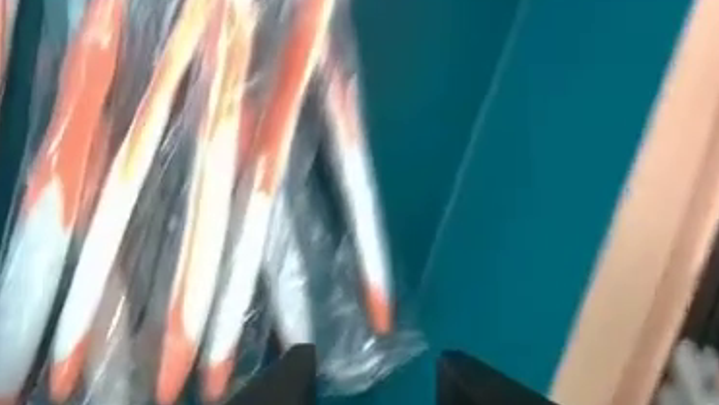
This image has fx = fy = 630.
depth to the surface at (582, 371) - 24 cm
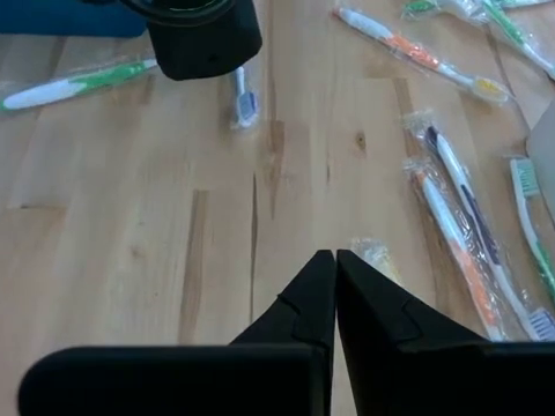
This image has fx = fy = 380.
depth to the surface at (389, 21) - 36 cm
